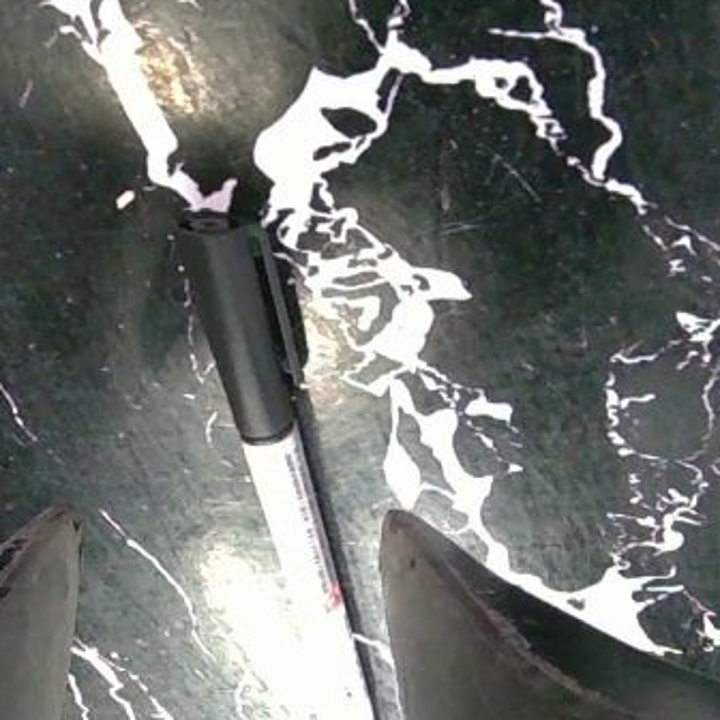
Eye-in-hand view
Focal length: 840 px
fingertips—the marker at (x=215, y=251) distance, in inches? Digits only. 1.9
